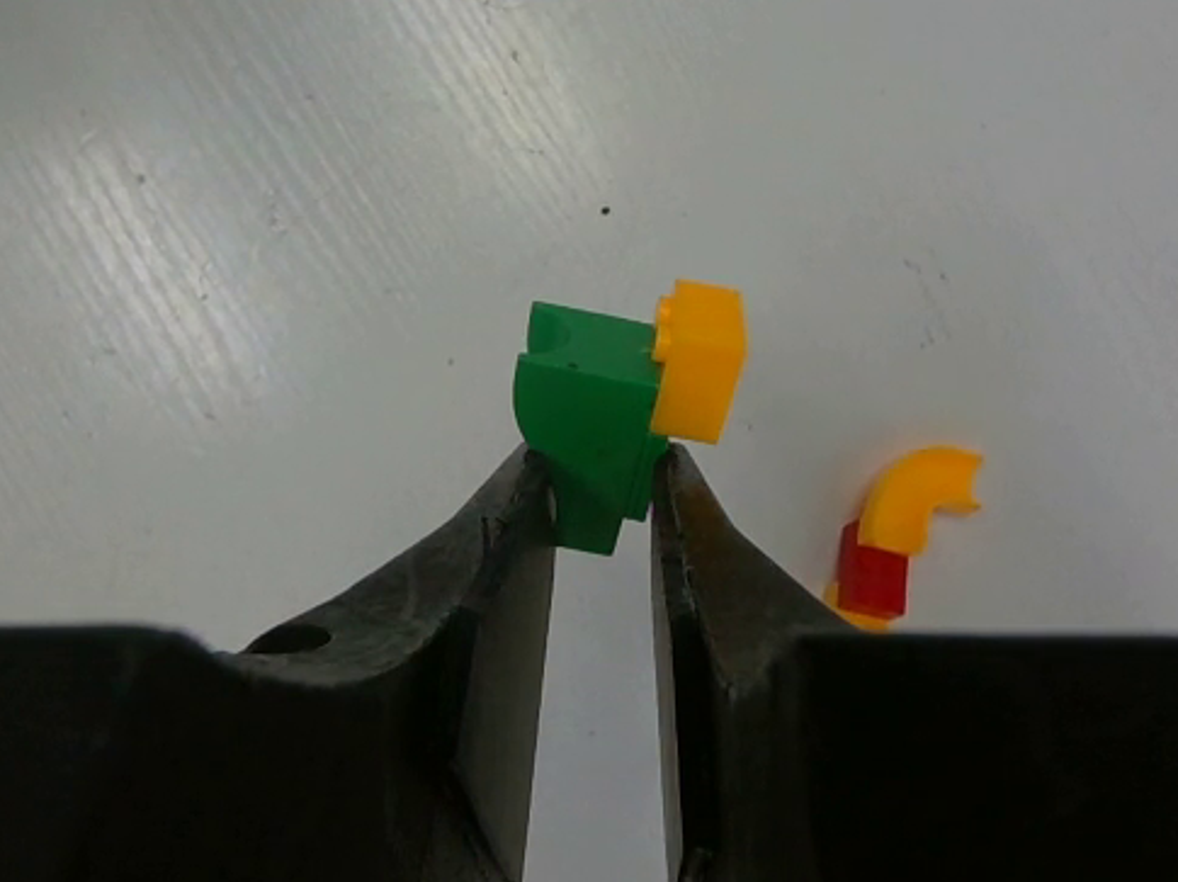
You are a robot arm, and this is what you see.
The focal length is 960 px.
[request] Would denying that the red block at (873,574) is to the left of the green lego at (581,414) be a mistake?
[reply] No
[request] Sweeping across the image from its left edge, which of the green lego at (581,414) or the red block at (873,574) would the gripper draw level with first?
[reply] The green lego
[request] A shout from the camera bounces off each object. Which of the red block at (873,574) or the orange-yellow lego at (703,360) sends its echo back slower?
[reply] The red block
